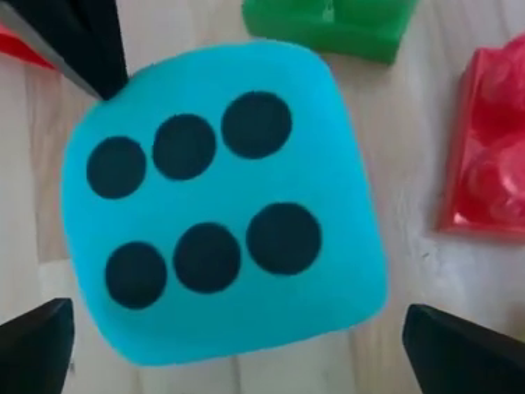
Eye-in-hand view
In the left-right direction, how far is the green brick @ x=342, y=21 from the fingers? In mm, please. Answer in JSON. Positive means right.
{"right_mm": 42}
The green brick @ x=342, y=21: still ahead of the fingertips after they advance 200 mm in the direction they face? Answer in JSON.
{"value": false}
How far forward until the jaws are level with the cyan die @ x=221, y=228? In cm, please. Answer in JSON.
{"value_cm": 0.7}
